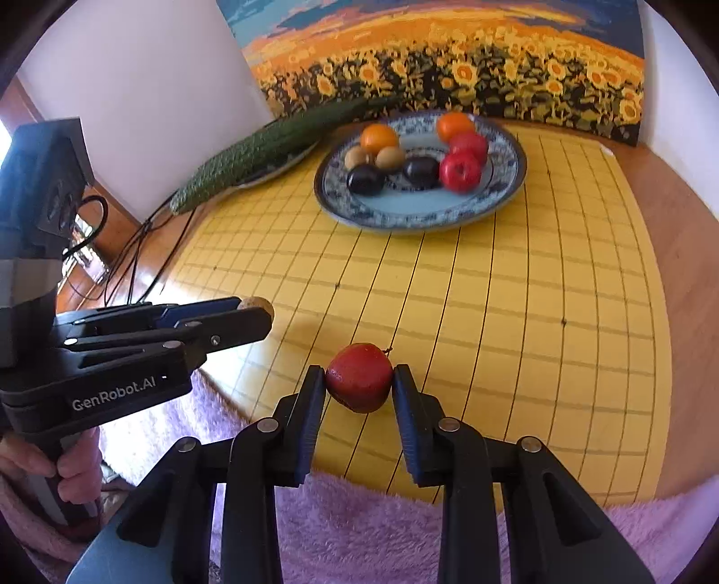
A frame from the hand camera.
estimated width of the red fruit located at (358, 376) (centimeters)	2.8
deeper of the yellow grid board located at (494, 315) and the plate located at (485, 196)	plate
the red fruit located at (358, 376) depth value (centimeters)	10.8
